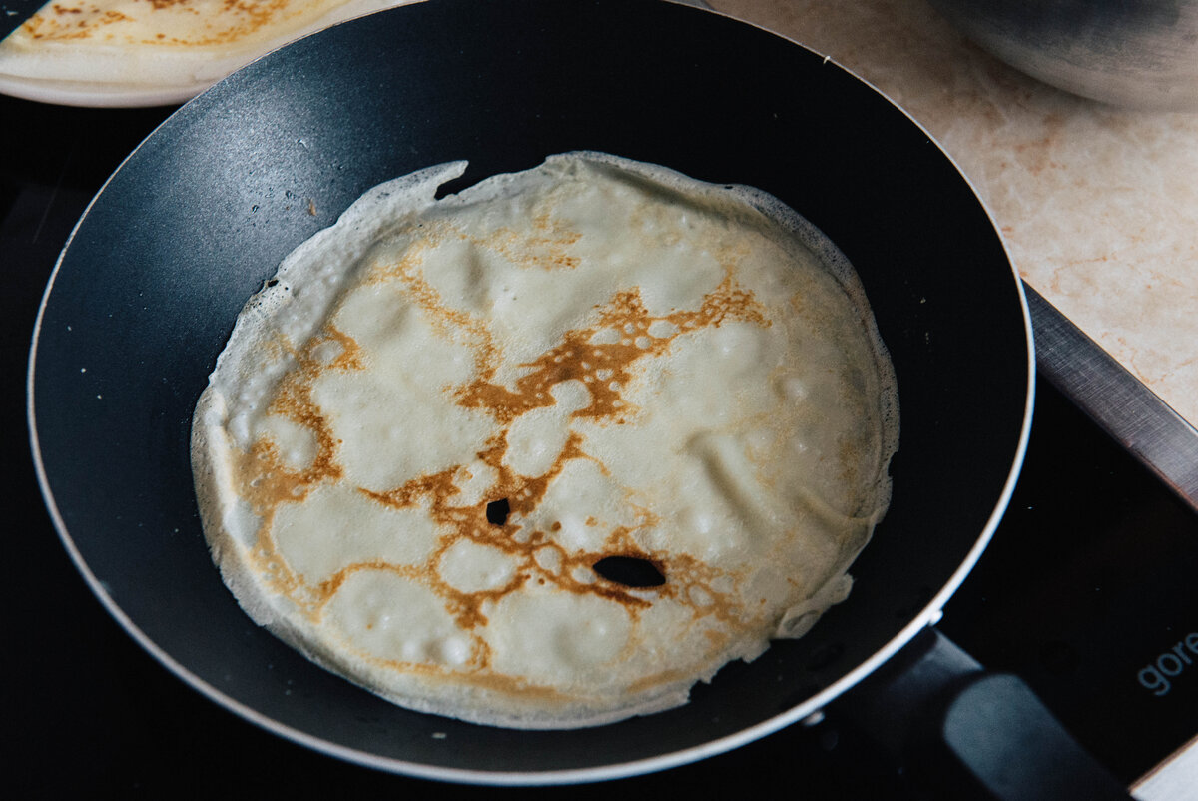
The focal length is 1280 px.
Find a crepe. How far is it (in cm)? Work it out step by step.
Pixel: (546, 440)
Edges: (197, 493), (892, 388)
Size in pixels = sqrt((892 - 197)^2 + (493 - 388)^2) = 703 px
True size: about 20.0 cm
Distance from the camera = focal length * true size / size in pixels = 1280 * 20.0 / 703 = 36.4 cm
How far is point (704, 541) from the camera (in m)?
0.346
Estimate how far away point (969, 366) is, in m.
0.342
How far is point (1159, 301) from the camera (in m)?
0.360
